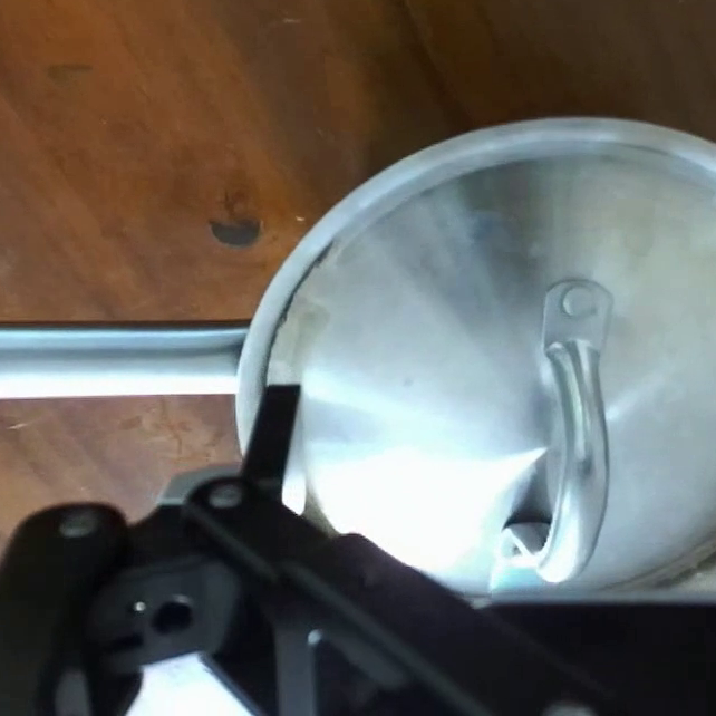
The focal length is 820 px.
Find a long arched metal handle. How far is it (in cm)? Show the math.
Location: (548, 547)
Edges: (543, 579), (598, 284)
Apparent size = √((598 - 543)² + (579 - 284)²) = 300 px
Real size ≈ 8.4 cm
Distance = focal length × real size / apparent size = 820 × 8.4 / 300 = 23.0 cm
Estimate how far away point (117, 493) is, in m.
0.379
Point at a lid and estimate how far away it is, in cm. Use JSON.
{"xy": [572, 277], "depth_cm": 23.0}
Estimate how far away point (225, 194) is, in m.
0.317
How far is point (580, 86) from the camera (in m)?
0.300
